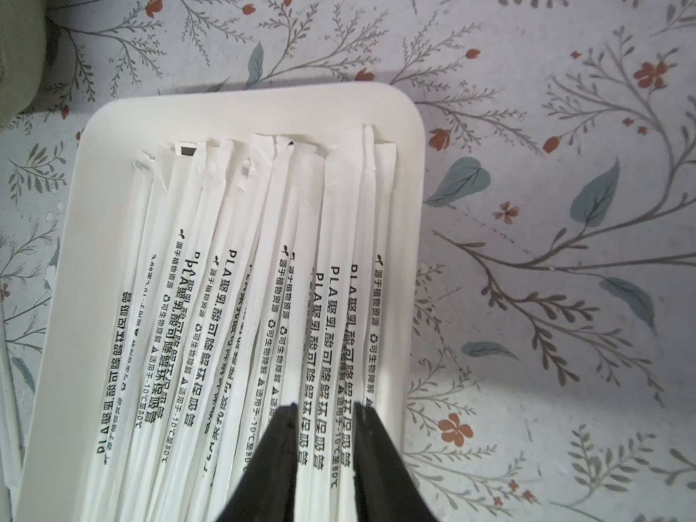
The distance from the camera to the spot at column 281, row 316 is 0.17 m.
From where the picture was taken, the spot at column 529, row 159 is about 0.16 m away.
The range from the camera to the spot at column 495, row 312 is 0.16 m.
The spot at column 226, row 109 is at a depth of 0.16 m.
